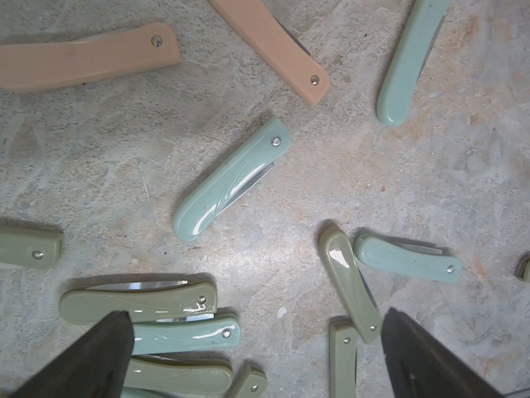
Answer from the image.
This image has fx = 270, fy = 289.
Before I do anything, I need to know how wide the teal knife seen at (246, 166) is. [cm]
2 centimetres.

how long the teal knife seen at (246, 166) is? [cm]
9 centimetres.

